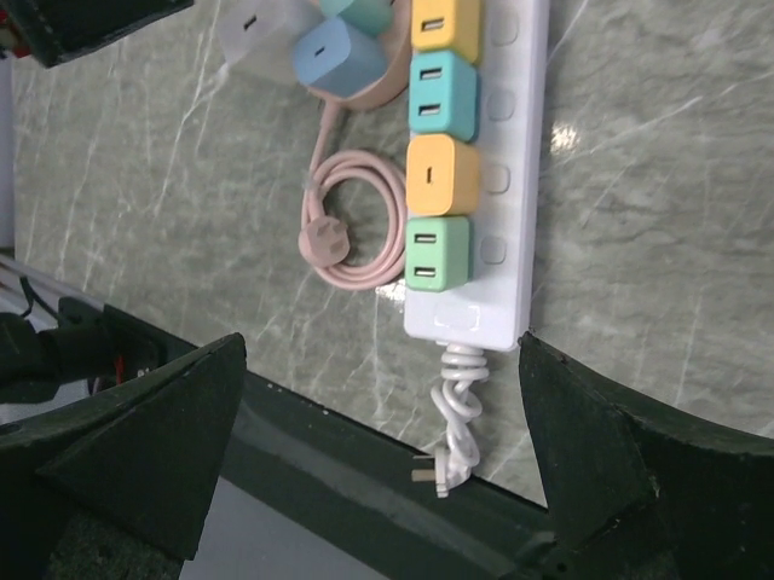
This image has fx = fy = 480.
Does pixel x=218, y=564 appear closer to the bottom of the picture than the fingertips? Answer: Yes.
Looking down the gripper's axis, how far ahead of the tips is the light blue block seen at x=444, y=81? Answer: Around 153mm.
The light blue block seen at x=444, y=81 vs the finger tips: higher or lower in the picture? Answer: Higher.
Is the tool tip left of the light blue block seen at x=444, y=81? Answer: Yes.
